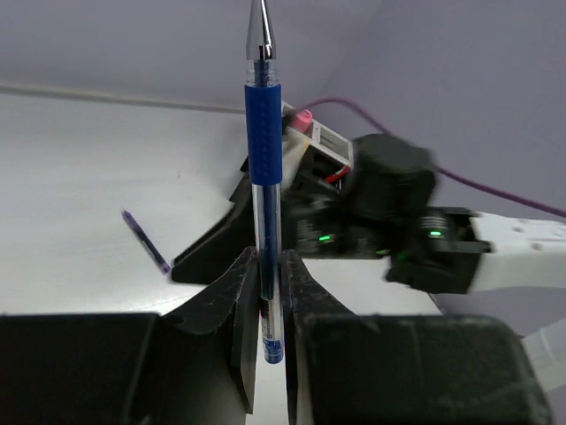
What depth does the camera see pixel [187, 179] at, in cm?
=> 62.4 centimeters from the camera.
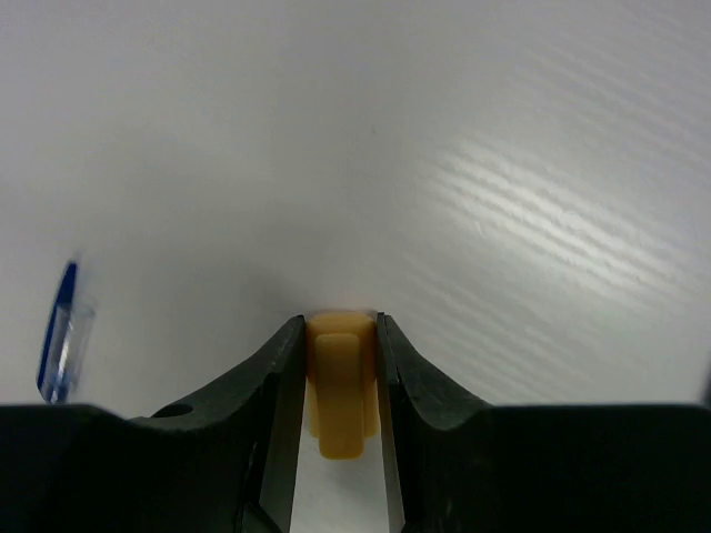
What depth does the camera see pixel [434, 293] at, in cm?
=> 14.8 centimeters from the camera.
